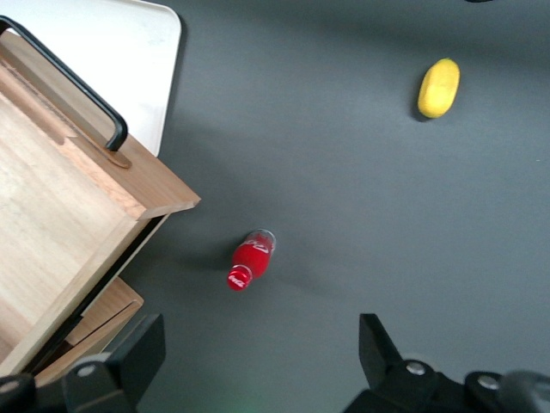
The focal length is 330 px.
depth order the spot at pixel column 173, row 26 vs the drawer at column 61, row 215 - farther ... The spot at pixel column 173, row 26.
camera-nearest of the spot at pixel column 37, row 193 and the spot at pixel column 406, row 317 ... The spot at pixel column 37, row 193.
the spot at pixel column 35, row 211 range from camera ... 40 cm.
